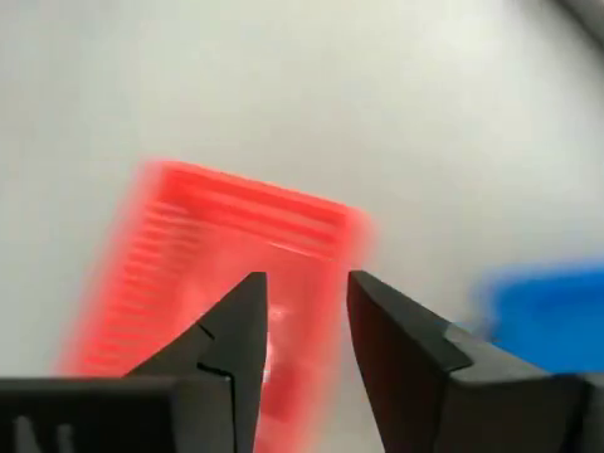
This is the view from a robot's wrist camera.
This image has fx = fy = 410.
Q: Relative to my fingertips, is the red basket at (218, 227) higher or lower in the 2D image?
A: In the 2D image, the red basket at (218, 227) appears higher than the fingertips.
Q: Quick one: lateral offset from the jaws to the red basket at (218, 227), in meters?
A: I need to move sideways to line up with the red basket at (218, 227), and the move is 0.05 meters left.
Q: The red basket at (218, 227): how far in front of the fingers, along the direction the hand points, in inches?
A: The remaining forward travel before the fingers are even with the red basket at (218, 227) is 6 inches.
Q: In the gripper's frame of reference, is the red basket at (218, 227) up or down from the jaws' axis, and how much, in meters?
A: The up/down offset of the red basket at (218, 227) from the tool axis, in the end effector's frame, is 0.04 meters down.
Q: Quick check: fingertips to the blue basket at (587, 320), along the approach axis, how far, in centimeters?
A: Along the gripper's pointing direction, the blue basket at (587, 320) lies ahead of the fingertips by 10 centimeters.
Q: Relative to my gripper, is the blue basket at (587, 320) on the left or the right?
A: From the hand's current position, the blue basket at (587, 320) is to the right.
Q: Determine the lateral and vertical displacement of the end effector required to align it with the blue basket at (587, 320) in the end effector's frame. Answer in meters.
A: The alignment correction needed for the blue basket at (587, 320) in the gripper's frame is 0.16 meters right and 0.07 meters down.
